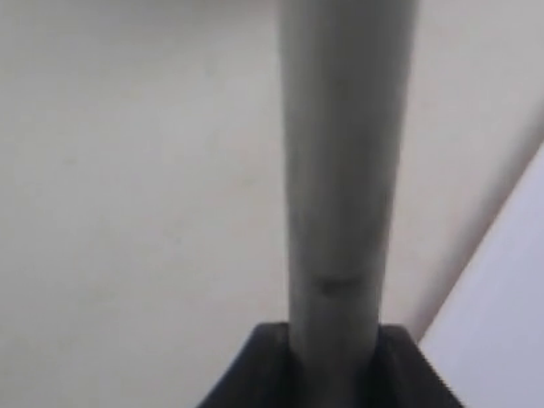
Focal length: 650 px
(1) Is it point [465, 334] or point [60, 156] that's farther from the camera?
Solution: point [60, 156]
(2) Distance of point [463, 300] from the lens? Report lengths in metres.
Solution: 0.291
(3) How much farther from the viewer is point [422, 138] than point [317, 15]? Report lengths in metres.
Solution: 0.246
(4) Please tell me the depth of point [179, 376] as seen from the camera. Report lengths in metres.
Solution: 0.311
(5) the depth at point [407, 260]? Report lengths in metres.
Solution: 0.301
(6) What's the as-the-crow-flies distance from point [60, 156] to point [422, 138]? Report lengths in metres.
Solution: 0.181
